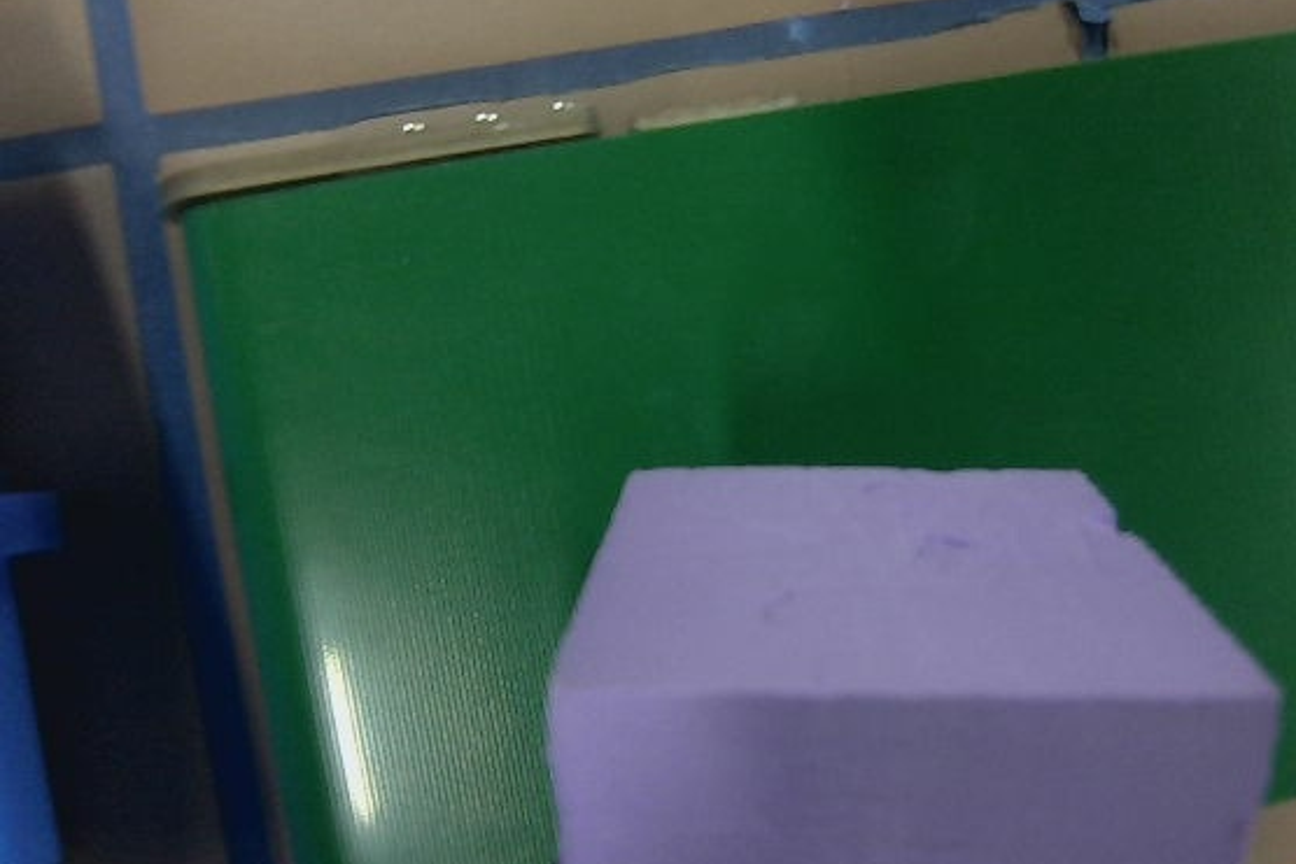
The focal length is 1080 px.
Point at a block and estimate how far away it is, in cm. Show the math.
Position in the image: (898, 730)
Endpoints: (551, 730), (1276, 730)
Apparent size = 1276 - 551 = 725 px
True size: about 6.4 cm
Depth = focal length * true size / apparent size = 1080 * 6.4 / 725 = 9.5 cm
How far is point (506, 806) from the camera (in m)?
0.196
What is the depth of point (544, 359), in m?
0.199
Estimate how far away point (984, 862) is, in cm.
9.9
